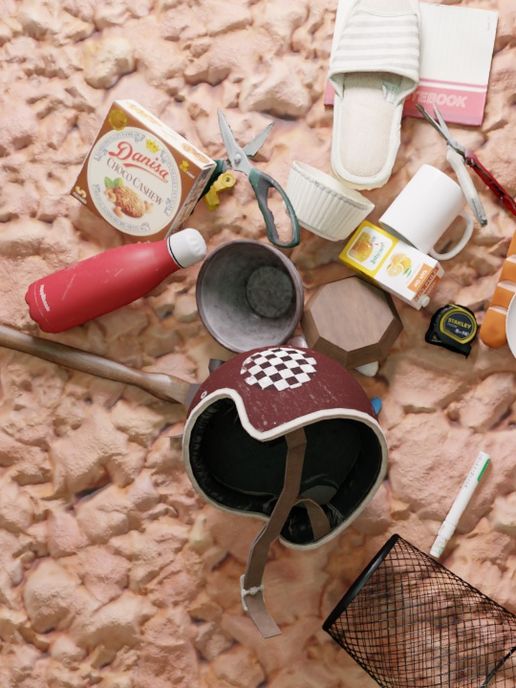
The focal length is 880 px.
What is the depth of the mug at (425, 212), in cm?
111.2
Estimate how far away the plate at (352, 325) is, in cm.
110.4
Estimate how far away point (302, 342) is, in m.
1.103
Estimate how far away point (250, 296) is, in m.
1.069
